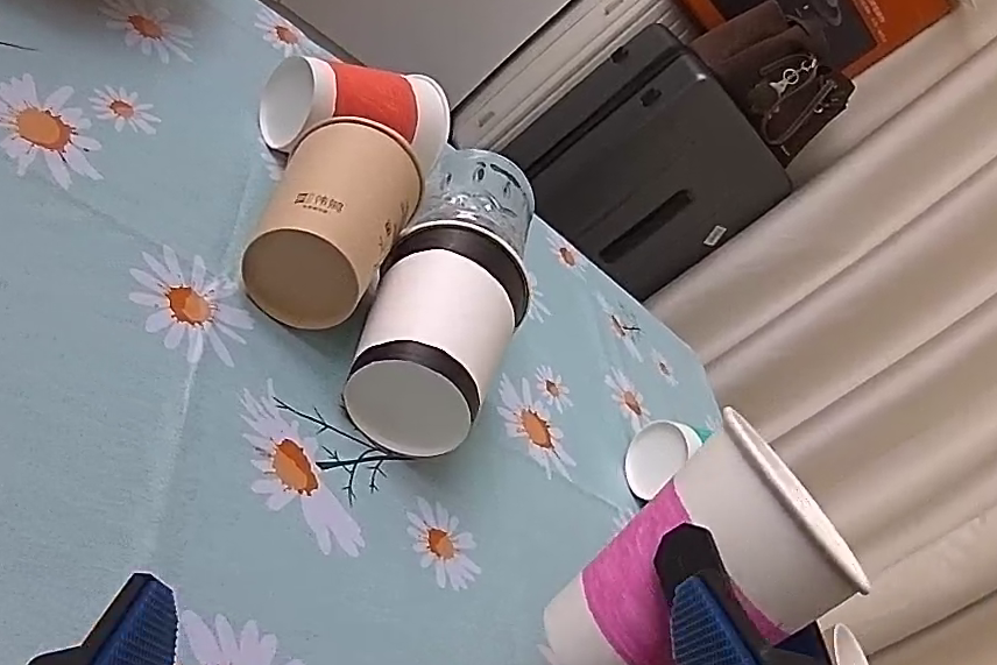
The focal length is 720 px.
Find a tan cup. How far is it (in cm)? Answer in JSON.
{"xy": [344, 199], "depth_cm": 28.8}
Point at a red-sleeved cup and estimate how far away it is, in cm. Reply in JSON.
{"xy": [305, 89], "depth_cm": 35.1}
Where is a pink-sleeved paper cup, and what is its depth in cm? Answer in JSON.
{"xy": [790, 561], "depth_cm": 17.3}
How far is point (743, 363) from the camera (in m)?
1.259
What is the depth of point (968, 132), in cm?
101.4
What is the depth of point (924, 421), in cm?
94.6
